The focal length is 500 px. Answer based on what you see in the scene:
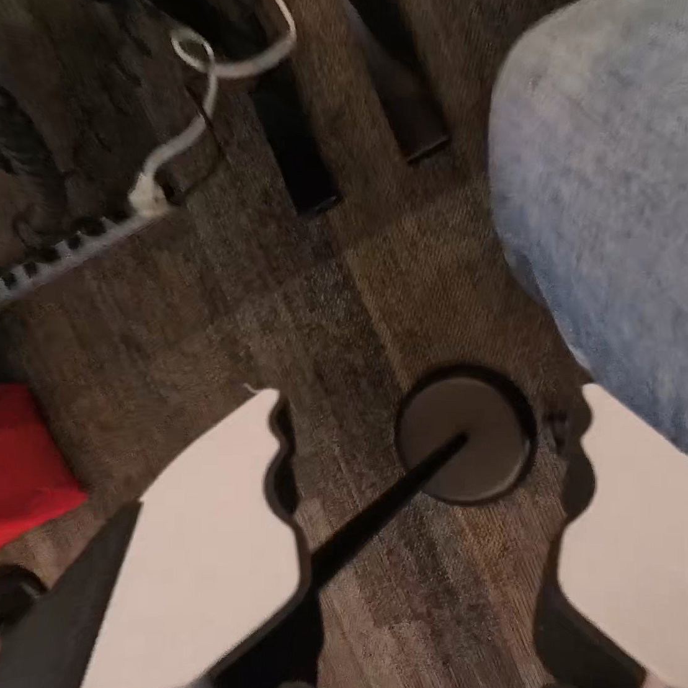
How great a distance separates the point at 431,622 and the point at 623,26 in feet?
3.077

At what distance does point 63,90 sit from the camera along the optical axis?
116.9 centimetres

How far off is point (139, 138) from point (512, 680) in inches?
48.38

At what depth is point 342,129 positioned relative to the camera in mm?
906

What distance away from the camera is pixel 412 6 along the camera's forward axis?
2.771 ft

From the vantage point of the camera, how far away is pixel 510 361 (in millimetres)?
785

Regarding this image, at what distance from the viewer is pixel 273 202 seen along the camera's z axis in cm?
97.2

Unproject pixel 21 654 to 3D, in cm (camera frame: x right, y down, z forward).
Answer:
(-4.0, 4.0, 6.6)

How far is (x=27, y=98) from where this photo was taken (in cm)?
121.3

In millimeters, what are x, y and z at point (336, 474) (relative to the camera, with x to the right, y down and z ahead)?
(-4, 258, 941)

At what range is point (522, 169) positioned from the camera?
220mm

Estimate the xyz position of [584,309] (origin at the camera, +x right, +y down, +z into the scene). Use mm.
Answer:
(92, -12, 180)

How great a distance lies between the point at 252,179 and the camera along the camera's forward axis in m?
0.989

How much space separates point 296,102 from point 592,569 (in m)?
0.954

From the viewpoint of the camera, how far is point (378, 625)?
91.4cm
